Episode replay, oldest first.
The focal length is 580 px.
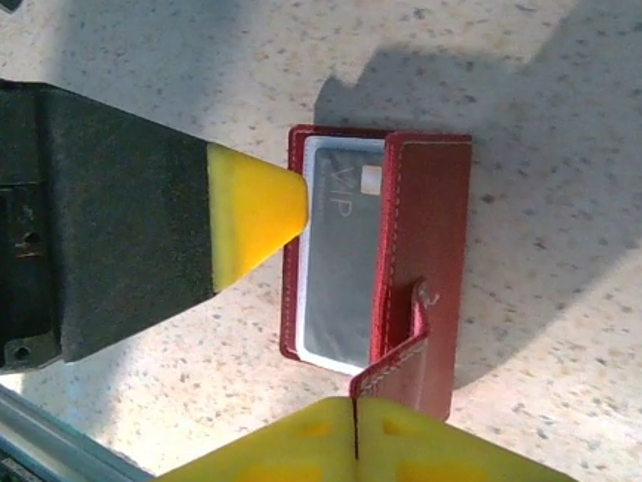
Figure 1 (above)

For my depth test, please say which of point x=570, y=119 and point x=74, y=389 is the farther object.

point x=74, y=389

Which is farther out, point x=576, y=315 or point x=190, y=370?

point x=190, y=370

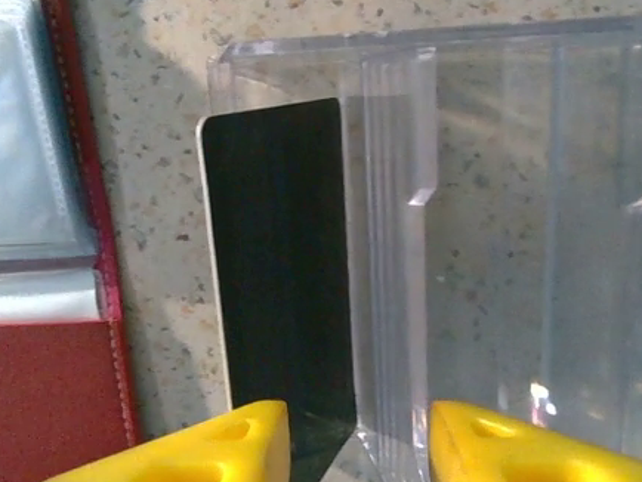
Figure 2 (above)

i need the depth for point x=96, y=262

15.7 cm

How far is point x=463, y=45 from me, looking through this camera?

12.9 cm

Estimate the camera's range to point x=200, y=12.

13.6 cm

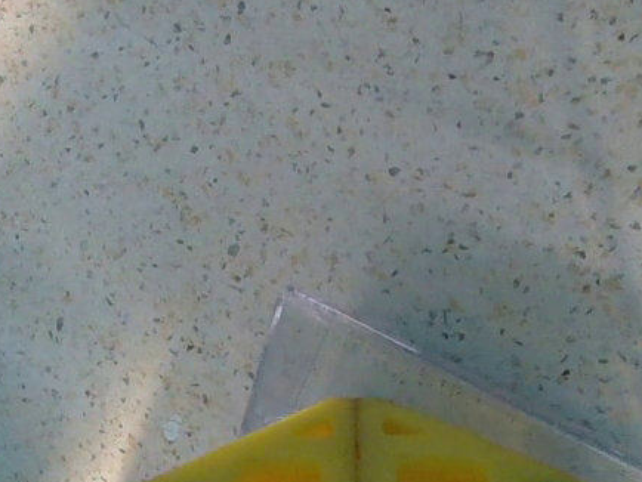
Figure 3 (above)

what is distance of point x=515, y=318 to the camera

16.6 cm

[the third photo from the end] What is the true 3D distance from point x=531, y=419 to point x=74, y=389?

29.8 cm

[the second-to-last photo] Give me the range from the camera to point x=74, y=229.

14.7 cm

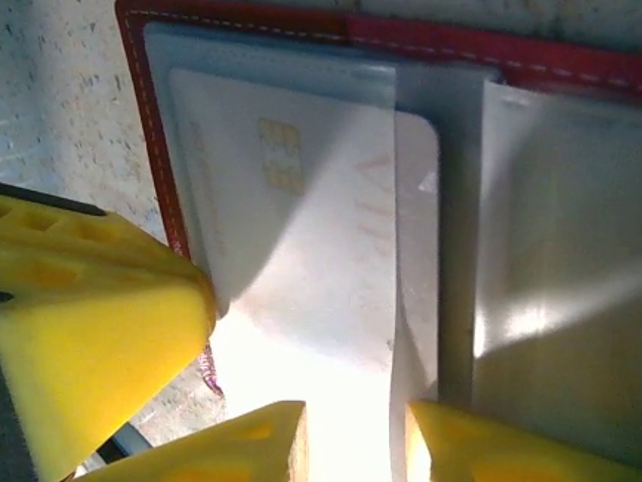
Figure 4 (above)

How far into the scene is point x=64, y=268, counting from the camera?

11.0 cm

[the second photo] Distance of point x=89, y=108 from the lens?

14.8 cm

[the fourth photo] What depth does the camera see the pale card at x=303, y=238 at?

9.5 cm

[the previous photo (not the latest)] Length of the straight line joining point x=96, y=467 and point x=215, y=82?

15.4 cm

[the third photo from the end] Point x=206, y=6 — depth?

13.6 cm

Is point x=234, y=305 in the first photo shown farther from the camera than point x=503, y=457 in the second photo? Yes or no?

yes

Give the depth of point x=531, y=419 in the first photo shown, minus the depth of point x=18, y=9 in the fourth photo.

3.5 cm

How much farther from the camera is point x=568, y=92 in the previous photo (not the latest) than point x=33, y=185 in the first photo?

2.8 cm

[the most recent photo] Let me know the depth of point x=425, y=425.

8.0 cm

